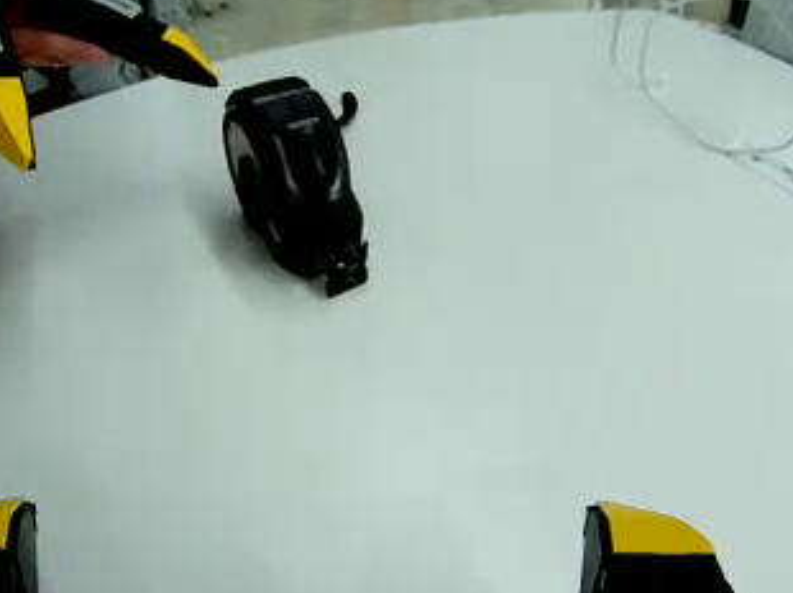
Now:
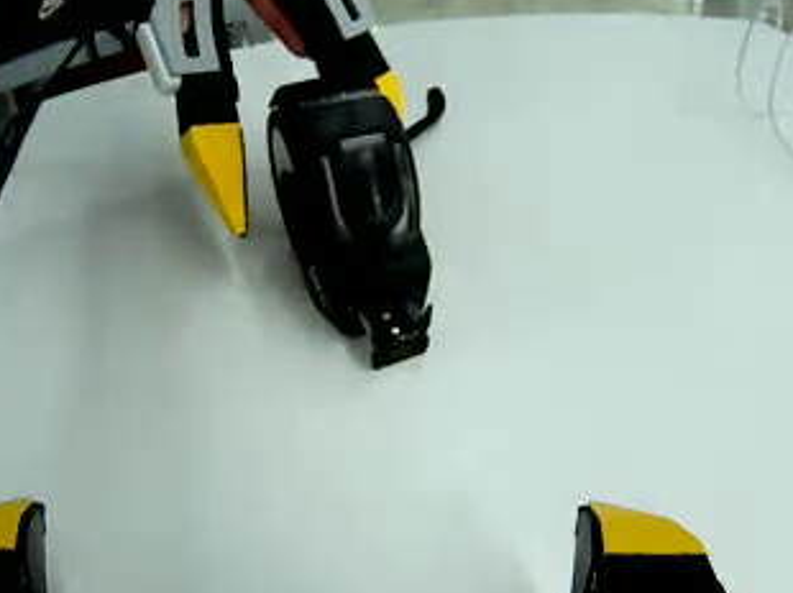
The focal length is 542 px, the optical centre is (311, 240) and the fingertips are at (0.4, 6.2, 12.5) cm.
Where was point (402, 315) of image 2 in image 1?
[344, 253]
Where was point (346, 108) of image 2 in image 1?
[288, 101]
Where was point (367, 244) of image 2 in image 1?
[313, 200]
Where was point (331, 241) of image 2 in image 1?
[284, 201]
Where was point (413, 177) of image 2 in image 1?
[343, 151]
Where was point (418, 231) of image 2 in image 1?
[350, 191]
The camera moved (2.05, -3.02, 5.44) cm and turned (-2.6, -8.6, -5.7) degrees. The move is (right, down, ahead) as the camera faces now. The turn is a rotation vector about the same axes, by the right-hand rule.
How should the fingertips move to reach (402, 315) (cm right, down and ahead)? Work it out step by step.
Match in image 1: (344, 253)
Lens distortion: small
With the camera's turn undone = (344, 253) rotated by (2.6, 8.6, 5.7) degrees = (427, 236)
Parallax in y = 236 - 315 = -79 px
Pixels from centre = 236 - 240 = -4 px
Depth = (focal length * move down - pixels from centre * move ahead) / parallax = (542 * (-3.02) - (-4) * 5.44) / (-79) = (-1636.84 - (-21.76)) / (-79) = -1615.08 / (-79) = 20.4 cm
Right of the camera = (x - centre x) * depth / focal length = (402 - 311) * 20.4 / 542 = 3.4 cm
Down from the camera = (y - centre y) * depth / focal length = (315 - 240) * 20.4 / 542 = 2.8 cm
From the fingertips = (right, down, depth) - fingertips = (3.4, 2.8, 20.4) - (0.4, 6.2, 12.5) = (3.0, -3.4, 7.9) cm
Would closing now pinch that exact spot? no
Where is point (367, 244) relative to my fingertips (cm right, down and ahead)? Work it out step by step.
Match in image 1: (313, 200)
Lens distortion: small
With the camera's turn undone = (313, 200) rotated by (2.6, 8.6, 5.7) degrees = (400, 179)
Parallax in y = 179 - 244 = -65 px
Pixels from centre = 179 - 240 = -61 px
Depth = (focal length * move down - pixels from centre * move ahead) / parallax = (542 * (-3.02) - (-61) * 5.44) / (-65) = (-1636.84 - (-331.84)) / (-65) = -1305 / (-65) = 20.1 cm
Right of the camera = (x - centre x) * depth / focal length = (367 - 311) * 20.1 / 542 = 2.1 cm
Down from the camera = (y - centre y) * depth / focal length = (244 - 240) * 20.1 / 542 = 0.1 cm
From the fingertips = (right, down, depth) - fingertips = (2.1, 0.1, 20.1) - (0.4, 6.2, 12.5) = (1.7, -6.1, 7.6) cm
Would closing now pinch that exact spot? no
